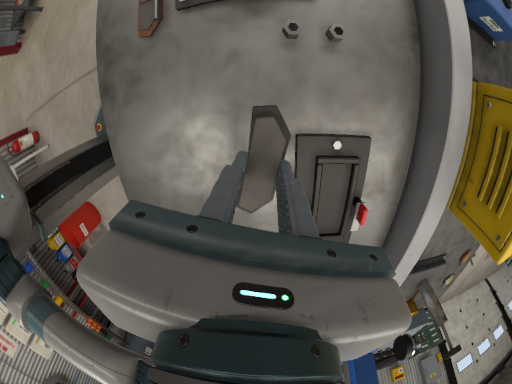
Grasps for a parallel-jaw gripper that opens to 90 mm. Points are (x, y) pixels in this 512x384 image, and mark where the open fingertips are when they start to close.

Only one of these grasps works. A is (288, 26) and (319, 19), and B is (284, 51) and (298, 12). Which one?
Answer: B

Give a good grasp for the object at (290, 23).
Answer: [[275, 25], [307, 37]]

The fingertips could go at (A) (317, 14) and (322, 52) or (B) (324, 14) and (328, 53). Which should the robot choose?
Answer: B

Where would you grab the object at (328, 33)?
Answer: [[322, 22], [346, 46]]

